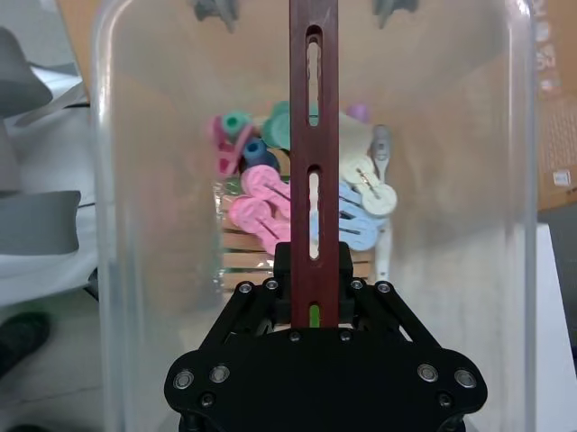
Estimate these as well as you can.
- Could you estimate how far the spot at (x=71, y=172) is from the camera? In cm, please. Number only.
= 56.6
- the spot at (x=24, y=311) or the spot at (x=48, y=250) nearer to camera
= spot at (x=48, y=250)
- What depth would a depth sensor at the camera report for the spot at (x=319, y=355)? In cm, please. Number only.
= 11.5
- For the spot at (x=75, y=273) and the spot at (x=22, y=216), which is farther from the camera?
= spot at (x=75, y=273)
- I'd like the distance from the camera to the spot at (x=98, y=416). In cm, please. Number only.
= 100.2
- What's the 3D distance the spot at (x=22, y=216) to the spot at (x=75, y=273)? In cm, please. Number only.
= 37.1
